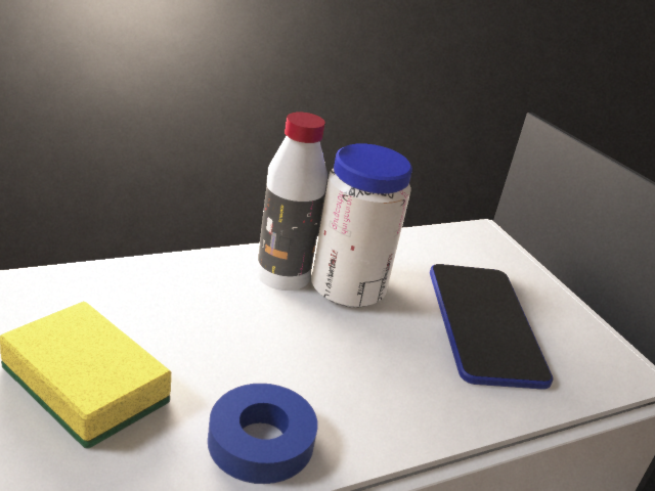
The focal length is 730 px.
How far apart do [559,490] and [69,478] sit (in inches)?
14.44

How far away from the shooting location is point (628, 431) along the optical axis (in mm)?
567

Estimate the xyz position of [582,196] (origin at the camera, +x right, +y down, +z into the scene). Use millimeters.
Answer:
(284, -54, 796)

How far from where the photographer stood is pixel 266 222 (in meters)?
0.606

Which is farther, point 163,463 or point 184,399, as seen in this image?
point 184,399

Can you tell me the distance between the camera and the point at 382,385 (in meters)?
0.546

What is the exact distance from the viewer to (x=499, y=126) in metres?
1.043

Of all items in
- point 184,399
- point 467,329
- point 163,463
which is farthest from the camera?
point 467,329

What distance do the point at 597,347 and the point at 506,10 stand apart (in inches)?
20.18

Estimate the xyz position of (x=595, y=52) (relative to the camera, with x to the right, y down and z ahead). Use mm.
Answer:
(376, -271, 1005)

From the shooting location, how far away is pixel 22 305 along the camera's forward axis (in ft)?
1.850

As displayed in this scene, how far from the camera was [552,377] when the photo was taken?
1.871 feet

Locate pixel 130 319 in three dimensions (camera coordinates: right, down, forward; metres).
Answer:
(-0.151, 0.057, 0.568)

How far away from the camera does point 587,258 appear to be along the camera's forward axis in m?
0.804

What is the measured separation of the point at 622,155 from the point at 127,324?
845 mm

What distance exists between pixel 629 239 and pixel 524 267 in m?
0.127

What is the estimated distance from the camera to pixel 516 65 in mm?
995

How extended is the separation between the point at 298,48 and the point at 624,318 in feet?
1.679

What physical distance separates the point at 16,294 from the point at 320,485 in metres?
0.284

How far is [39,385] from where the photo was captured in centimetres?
47.2

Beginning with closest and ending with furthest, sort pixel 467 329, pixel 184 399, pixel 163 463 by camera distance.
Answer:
pixel 163 463 → pixel 184 399 → pixel 467 329

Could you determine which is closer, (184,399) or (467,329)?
(184,399)
